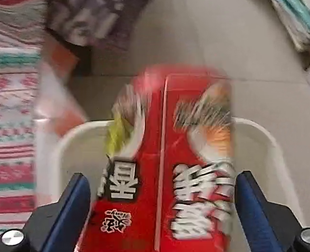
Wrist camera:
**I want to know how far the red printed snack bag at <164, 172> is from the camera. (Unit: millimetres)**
110 mm.

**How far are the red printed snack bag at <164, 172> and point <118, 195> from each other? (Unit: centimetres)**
1.9 cm.

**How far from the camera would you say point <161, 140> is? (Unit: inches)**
4.5 in.

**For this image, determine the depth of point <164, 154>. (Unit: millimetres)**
112 mm.

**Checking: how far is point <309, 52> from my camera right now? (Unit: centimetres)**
78.2 cm.

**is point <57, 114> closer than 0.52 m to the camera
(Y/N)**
Y.

